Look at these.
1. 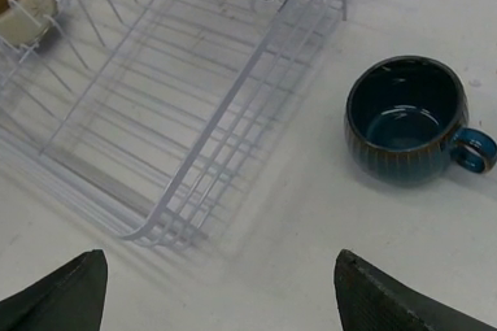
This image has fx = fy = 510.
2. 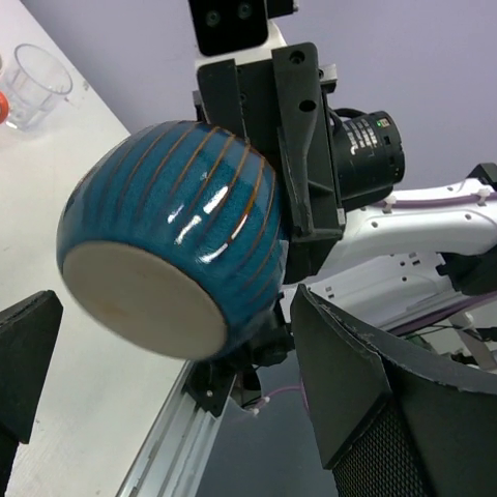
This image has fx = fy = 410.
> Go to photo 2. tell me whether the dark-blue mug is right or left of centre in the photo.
Left
